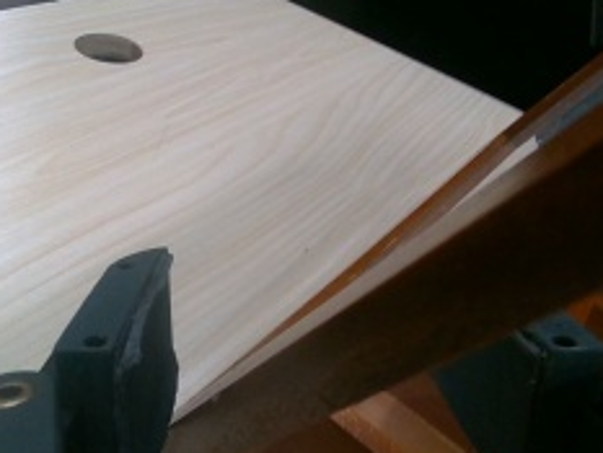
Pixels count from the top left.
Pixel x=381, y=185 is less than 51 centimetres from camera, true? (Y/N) Y.
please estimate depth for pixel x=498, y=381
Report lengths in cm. 8.1 centimetres.
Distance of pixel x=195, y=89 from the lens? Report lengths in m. 0.399 metres.
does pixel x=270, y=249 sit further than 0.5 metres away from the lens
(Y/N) N.
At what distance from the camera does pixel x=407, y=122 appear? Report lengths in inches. 17.8 inches.
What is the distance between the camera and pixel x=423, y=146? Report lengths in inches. 16.8 inches.
